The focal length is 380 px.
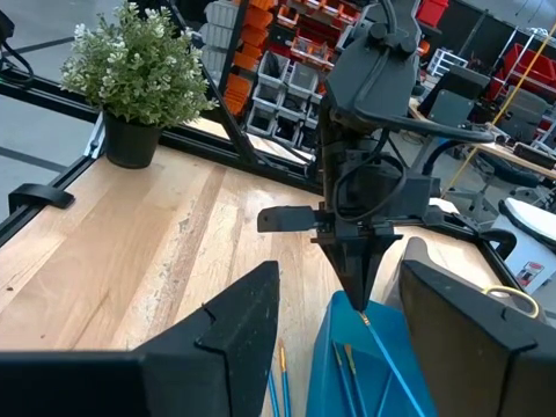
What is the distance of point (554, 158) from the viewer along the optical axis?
233.1 cm

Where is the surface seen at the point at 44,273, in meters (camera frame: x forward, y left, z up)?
(0.379, 0.229, -0.064)

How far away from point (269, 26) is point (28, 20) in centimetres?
232.8

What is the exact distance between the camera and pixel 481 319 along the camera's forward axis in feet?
0.214

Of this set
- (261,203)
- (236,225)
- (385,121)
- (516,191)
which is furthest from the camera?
(516,191)

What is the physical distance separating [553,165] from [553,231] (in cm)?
72.2

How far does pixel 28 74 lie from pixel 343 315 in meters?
0.680

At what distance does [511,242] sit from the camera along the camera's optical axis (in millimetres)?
763

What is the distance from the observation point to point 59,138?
217.2 centimetres

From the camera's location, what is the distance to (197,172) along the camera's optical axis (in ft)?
2.101

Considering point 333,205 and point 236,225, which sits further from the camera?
point 236,225

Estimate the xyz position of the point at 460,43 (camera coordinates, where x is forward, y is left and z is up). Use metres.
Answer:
(4.573, -2.319, 2.097)

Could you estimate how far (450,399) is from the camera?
0.075 meters

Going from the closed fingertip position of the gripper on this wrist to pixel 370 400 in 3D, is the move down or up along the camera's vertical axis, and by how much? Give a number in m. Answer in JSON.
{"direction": "down", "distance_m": 0.177}

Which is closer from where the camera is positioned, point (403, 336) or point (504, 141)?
point (403, 336)

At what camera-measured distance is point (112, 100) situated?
1.563ft

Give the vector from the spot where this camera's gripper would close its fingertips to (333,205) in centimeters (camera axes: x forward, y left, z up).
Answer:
(21.2, -3.0, 2.1)

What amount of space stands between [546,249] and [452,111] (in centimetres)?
92.2

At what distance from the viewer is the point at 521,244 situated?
1.860 meters

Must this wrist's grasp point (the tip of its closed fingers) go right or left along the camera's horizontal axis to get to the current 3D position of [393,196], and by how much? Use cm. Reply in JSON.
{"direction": "right", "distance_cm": 7.1}

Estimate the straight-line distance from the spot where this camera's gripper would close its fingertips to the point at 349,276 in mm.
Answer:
244

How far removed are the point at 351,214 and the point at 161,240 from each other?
26.5cm

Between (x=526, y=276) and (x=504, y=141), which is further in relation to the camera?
(x=504, y=141)

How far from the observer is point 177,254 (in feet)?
1.518

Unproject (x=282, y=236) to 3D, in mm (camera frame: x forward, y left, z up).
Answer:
(565, -7, -43)

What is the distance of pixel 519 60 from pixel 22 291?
517.9cm

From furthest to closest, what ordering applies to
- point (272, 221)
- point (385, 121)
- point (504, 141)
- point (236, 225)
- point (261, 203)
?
point (504, 141) → point (261, 203) → point (236, 225) → point (272, 221) → point (385, 121)
